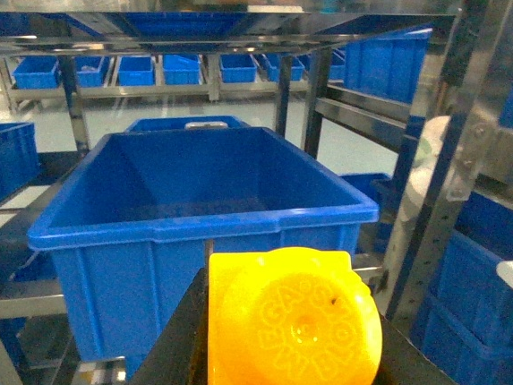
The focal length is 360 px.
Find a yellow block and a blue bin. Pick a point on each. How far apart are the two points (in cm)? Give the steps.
Yellow block: at (294, 328), depth ≈ 6.2 cm
Blue bin: at (123, 242), depth ≈ 32.8 cm
Gap across the image ≈ 11.3 cm
Depth gap = 32.8 − 6.2 = 26.6 cm
Straight-line distance = √(gap across the image² + depth gap²) = √(11.3² + 26.6²) = 28.9 cm
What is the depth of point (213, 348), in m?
0.071
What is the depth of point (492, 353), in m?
0.658
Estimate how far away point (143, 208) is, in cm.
80.1
